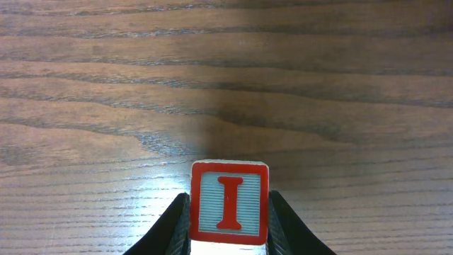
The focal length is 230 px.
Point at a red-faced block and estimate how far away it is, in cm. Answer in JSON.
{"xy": [230, 183], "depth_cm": 8.5}
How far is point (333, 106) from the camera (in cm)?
11.4
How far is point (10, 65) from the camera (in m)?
0.123
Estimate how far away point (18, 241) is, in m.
0.128
